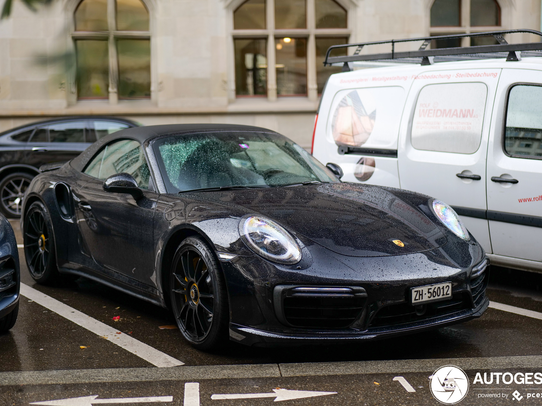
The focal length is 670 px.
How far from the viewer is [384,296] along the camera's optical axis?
3.38 metres

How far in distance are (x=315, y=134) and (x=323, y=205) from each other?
8.57ft

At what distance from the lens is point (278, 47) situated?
1517 cm

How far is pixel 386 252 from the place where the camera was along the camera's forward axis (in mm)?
3537

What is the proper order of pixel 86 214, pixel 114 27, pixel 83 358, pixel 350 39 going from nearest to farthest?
pixel 114 27 → pixel 83 358 → pixel 86 214 → pixel 350 39

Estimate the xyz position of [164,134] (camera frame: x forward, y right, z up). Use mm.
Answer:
(4646, -739, 477)

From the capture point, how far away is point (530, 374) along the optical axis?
3.35 m

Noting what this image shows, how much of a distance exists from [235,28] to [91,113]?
41.3 ft

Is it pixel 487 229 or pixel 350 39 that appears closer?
pixel 487 229

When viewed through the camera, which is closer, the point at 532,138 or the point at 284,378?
the point at 284,378

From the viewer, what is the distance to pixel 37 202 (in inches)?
216

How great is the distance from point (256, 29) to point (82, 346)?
474 inches

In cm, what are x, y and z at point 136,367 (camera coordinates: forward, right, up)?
(354, -71, -88)

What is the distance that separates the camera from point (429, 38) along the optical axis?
18.7 ft

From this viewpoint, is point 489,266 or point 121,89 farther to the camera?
point 489,266

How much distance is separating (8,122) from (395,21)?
930 cm

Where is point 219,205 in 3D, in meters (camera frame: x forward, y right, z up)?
(3.86, -0.30, -0.01)

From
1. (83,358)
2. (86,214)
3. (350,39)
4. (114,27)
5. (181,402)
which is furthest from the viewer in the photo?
(350,39)

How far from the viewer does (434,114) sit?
5.46m

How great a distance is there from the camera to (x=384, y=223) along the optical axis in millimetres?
3818

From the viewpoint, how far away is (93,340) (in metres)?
4.05

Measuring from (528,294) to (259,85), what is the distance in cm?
1072

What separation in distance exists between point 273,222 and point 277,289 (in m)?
0.44
